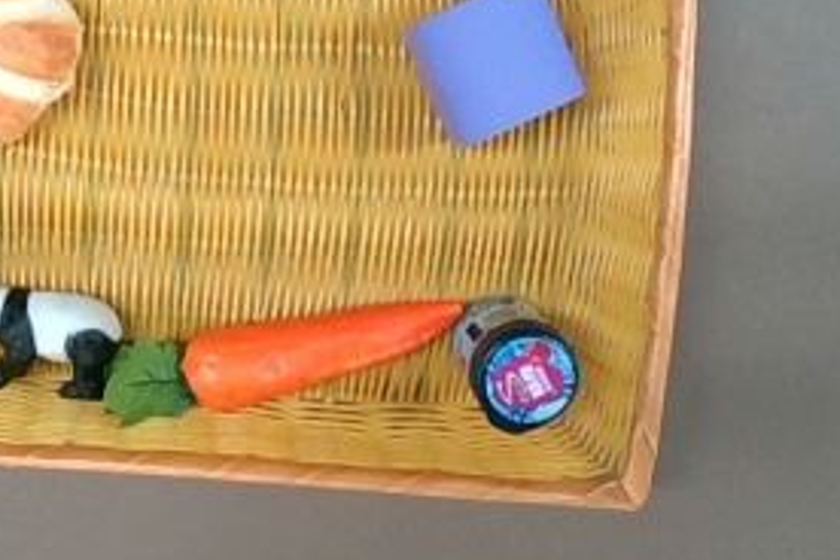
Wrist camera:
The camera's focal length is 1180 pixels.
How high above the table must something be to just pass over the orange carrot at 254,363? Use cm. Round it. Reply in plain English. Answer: Measured up from the table, the highest point of the orange carrot at 254,363 is at 4 cm.
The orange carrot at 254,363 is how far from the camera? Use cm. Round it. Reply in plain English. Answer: The camera is separated from the orange carrot at 254,363 by 59 cm.
